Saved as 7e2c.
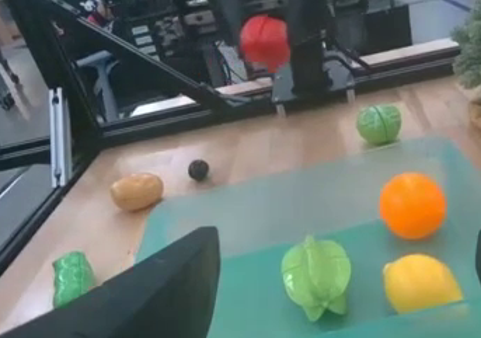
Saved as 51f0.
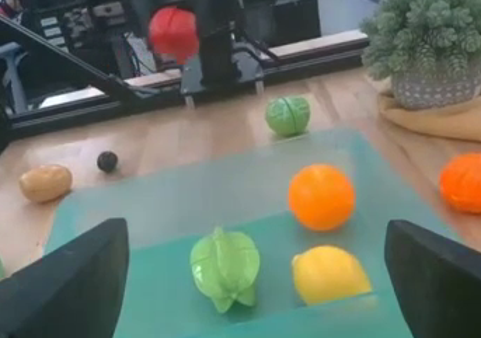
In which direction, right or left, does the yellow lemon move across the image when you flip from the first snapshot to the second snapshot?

Left

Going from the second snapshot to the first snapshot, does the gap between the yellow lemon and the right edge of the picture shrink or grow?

Shrink

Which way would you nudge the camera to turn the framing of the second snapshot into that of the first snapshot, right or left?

Left

